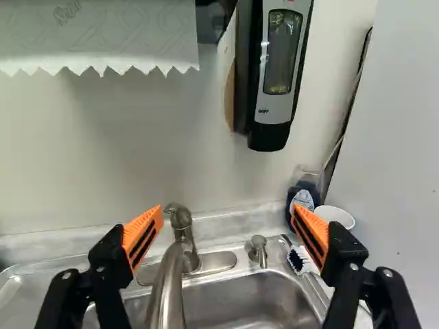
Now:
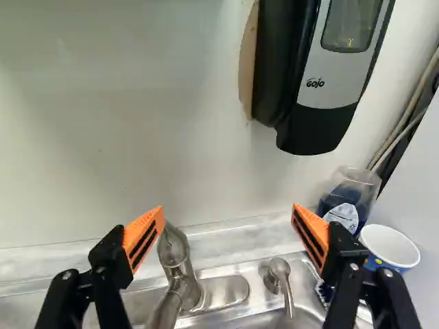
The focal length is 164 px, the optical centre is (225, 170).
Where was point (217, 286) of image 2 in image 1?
[211, 257]
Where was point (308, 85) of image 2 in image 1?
[259, 111]
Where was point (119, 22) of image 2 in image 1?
[153, 76]
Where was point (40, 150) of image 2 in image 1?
[92, 151]
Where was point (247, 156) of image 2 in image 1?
[232, 157]
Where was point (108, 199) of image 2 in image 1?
[132, 188]
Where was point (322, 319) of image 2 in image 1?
[293, 279]
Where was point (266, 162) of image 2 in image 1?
[246, 162]
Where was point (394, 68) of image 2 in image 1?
[326, 97]
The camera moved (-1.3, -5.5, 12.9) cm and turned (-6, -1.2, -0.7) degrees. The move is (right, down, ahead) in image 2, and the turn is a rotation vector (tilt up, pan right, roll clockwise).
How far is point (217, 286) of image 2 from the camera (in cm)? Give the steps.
In image 1: (211, 257)
Lens distortion: small
Without the rotation = (211, 257) rotated by (6, 1.2, 0.7) degrees = (214, 236)
Disparity in y = 236 − 286 = -50 px
Pixels from centre = 236 − 170 = 66 px
Depth = (focal length × move down − pixels from centre × move ahead) ÷ disparity = (164 × (-5.5) − 66 × 12.9) ÷ (-50) = (-902 − 851.4) ÷ (-50) = -1753.4 ÷ (-50) = 35.1 cm
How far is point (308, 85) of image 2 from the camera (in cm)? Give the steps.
In image 1: (259, 111)
Lens distortion: small
Without the rotation = (259, 111) rotated by (6, 1.2, 0.7) degrees = (265, 91)
Disparity in x = 265 − 308 = -43 px
Pixels from centre = 265 − 225 = 40 px
Depth = (focal length × move right − pixels from centre × move ahead) ÷ disparity = (164 × (-1.3) − 40 × 12.9) ÷ (-43) = (-213.2 − 516) ÷ (-43) = -729.2 ÷ (-43) = 17.0 cm
